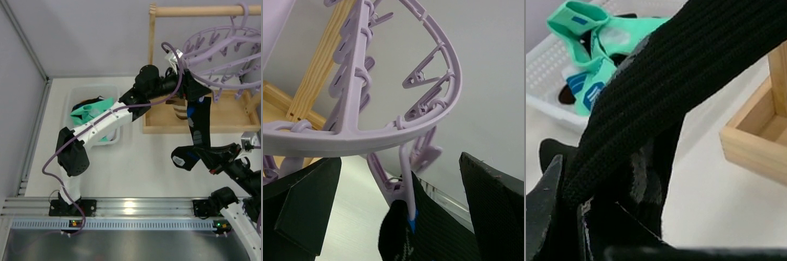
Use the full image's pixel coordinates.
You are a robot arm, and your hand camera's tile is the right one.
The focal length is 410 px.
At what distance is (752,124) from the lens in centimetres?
54.3

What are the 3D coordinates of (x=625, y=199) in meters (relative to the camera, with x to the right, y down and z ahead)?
(-0.008, 0.018, 0.111)

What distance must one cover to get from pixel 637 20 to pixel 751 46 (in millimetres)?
606

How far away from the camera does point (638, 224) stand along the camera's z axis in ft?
0.294

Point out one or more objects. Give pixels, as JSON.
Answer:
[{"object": "black sock", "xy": [748, 8]}]

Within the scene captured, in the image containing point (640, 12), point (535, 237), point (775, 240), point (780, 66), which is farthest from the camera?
point (640, 12)

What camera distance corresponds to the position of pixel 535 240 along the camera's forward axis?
7.4cm

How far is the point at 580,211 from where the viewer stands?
0.311 feet

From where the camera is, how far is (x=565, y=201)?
0.100m

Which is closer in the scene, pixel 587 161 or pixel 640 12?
pixel 587 161

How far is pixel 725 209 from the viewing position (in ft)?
1.653

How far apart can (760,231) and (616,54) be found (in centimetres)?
33.2

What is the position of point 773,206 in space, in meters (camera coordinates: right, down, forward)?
(0.127, 0.084, 0.492)

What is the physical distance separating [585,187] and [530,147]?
0.617 metres

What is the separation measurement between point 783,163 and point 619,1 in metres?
0.479

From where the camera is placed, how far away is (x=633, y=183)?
0.368ft

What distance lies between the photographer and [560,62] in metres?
0.735

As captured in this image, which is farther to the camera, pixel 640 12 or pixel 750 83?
pixel 640 12
